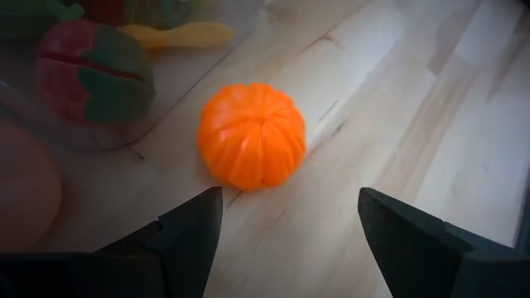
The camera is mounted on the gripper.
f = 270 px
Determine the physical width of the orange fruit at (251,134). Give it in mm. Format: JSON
{"answer_mm": 49}
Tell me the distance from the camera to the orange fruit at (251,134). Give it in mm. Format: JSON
{"answer_mm": 111}
